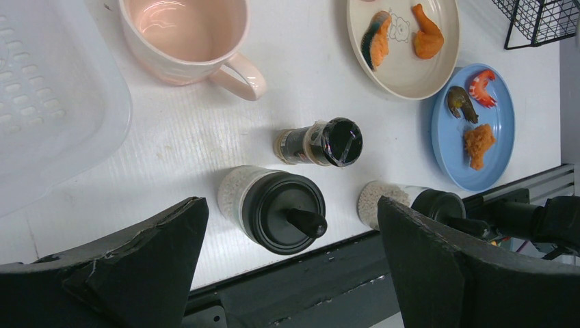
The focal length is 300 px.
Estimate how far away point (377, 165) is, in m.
0.401
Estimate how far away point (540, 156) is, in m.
0.598
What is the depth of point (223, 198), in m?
0.281
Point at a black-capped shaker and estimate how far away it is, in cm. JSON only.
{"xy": [277, 215], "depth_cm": 21.5}
